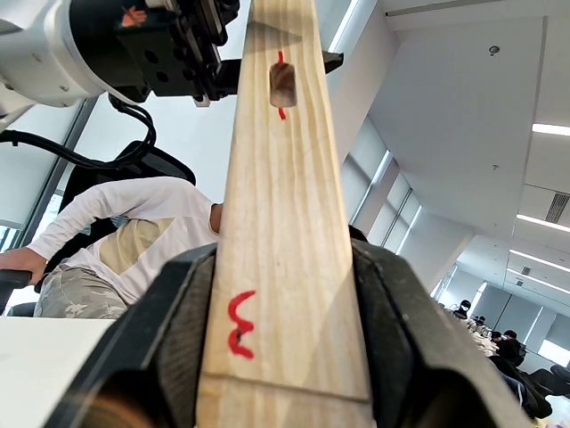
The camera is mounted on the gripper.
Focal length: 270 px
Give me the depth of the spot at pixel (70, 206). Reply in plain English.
In this image, the depth of the spot at pixel (70, 206) is roughly 86.5 centimeters.
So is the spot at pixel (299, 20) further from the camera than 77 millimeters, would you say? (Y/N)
Y
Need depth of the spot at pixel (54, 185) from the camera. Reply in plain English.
The spot at pixel (54, 185) sits 114.1 centimeters from the camera.
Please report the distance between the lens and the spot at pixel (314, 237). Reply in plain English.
In camera coordinates, the spot at pixel (314, 237) has a depth of 8.4 centimeters.
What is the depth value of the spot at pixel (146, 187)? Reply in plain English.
Relative to the camera, the spot at pixel (146, 187) sits at a depth of 95.6 centimeters.
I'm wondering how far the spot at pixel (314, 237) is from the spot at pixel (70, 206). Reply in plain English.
The estimated distance from the spot at pixel (314, 237) to the spot at pixel (70, 206) is 104.7 centimeters.
